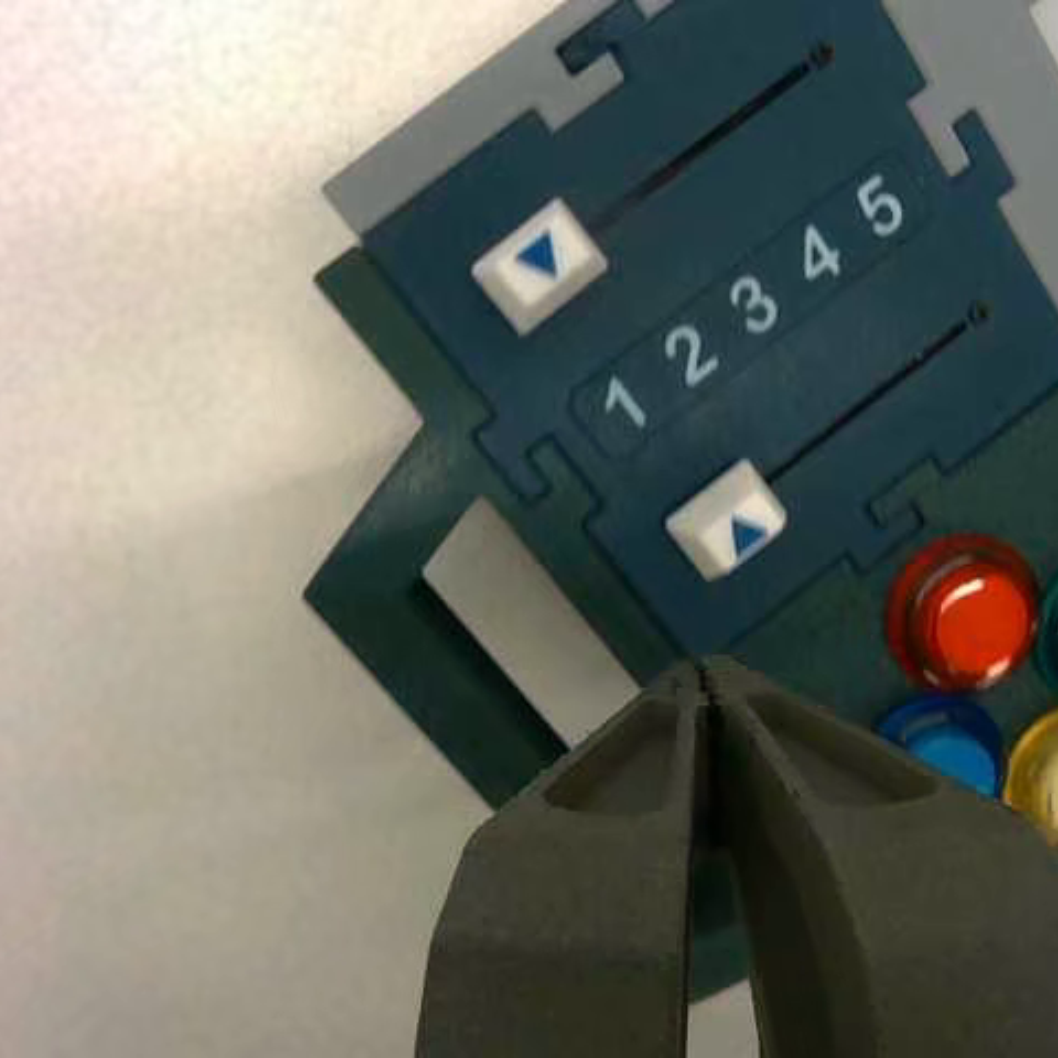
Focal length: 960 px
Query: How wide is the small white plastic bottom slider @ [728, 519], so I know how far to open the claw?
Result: 0.019 m
